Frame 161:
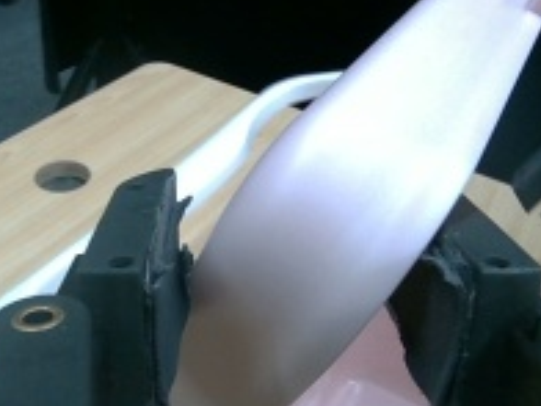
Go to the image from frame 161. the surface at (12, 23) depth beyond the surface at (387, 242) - 89.2 inches
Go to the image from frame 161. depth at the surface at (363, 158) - 3.5 inches
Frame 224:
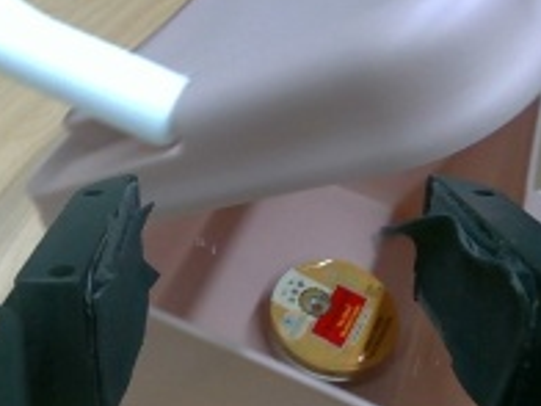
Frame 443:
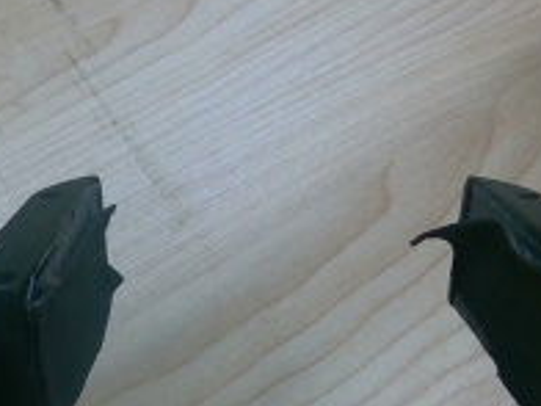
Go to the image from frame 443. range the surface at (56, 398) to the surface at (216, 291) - 4.1 inches
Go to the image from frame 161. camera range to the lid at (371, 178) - 3.4 inches
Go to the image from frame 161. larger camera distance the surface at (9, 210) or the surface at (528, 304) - the surface at (9, 210)
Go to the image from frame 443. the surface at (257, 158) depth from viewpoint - 7.9 inches
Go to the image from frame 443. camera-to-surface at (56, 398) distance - 3.1 inches
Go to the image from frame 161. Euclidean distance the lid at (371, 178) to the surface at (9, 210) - 18.4 inches
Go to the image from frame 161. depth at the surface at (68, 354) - 2.5 inches
